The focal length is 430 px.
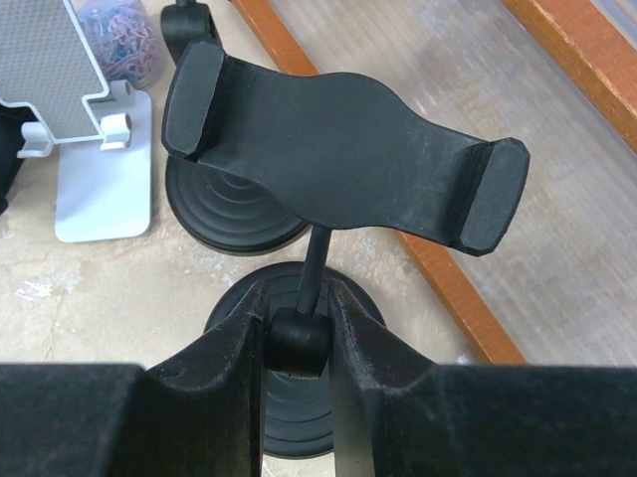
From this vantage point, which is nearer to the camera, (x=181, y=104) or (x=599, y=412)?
(x=599, y=412)

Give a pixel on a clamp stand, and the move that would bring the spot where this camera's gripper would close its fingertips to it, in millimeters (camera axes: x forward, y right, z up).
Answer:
(341, 160), offset (-48, 12, 36)

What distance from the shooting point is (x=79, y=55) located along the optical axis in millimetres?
224

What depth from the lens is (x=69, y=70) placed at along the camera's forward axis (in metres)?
0.230

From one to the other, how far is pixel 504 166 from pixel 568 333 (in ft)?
0.746

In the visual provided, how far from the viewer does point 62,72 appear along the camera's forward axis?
0.230 meters

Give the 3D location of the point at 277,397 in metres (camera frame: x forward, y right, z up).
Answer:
(0.247, -0.024, -0.092)

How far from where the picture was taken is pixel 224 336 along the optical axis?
0.094 metres

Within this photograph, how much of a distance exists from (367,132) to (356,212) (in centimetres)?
1.8

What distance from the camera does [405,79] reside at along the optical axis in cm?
31.7

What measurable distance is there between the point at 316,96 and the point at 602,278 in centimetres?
26.3

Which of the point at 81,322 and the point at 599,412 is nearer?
the point at 599,412

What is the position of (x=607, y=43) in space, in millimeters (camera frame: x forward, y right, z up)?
(143, 94, 64)

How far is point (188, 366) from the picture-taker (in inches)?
3.01

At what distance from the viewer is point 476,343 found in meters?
0.251

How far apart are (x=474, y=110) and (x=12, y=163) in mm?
328

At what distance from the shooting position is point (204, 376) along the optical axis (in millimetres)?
70

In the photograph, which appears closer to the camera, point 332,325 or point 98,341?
point 332,325
